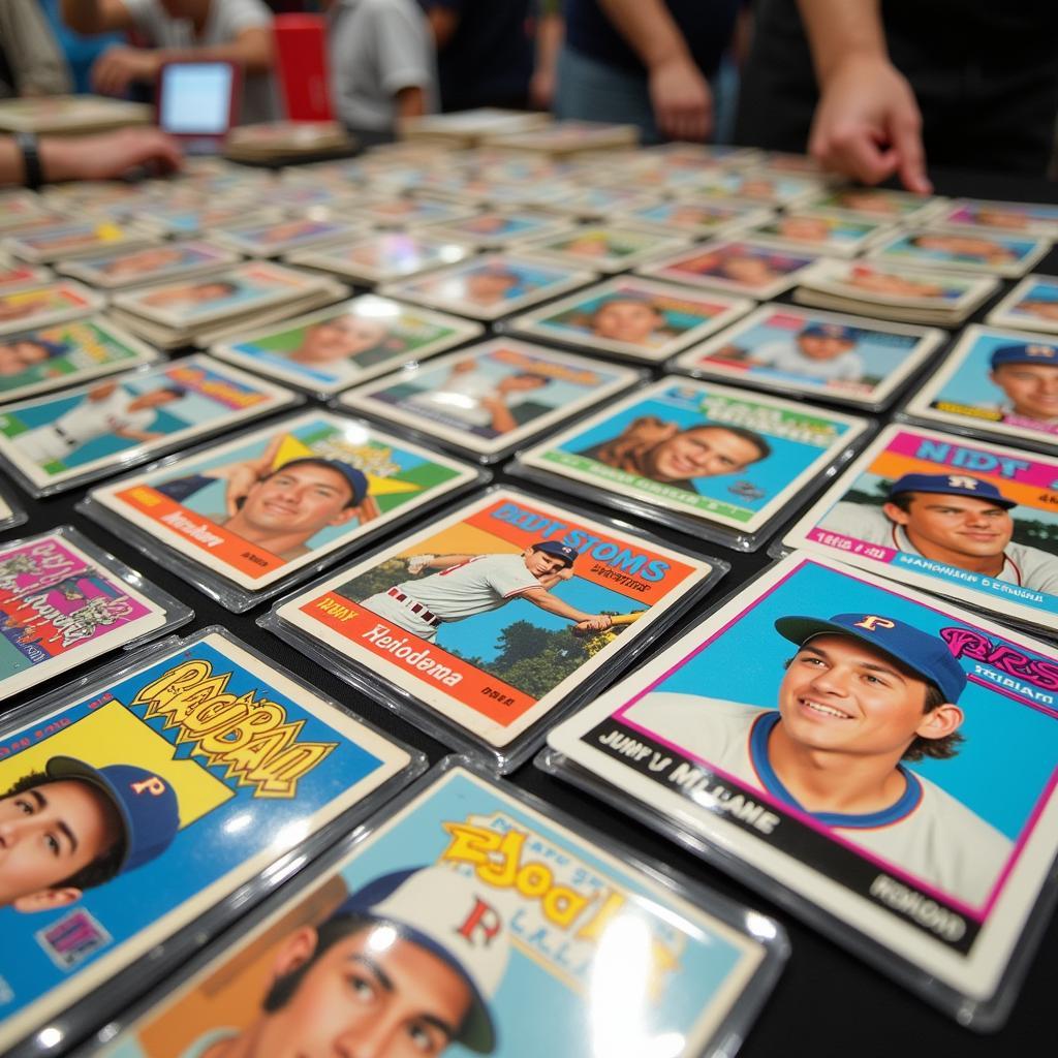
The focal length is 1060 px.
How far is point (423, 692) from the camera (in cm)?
22.9
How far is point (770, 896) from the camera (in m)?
0.189
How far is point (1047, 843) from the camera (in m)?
0.193
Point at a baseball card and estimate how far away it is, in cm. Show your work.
Location: (494, 611)
Edges: (272, 629), (710, 569)
Span in the image = √((710 − 272)² + (629 − 569)²) = 442 px
True span ≈ 10.5 cm
Depth = focal length × true span ÷ span in the image = 1060 × 10.5 ÷ 442 = 25.2 cm
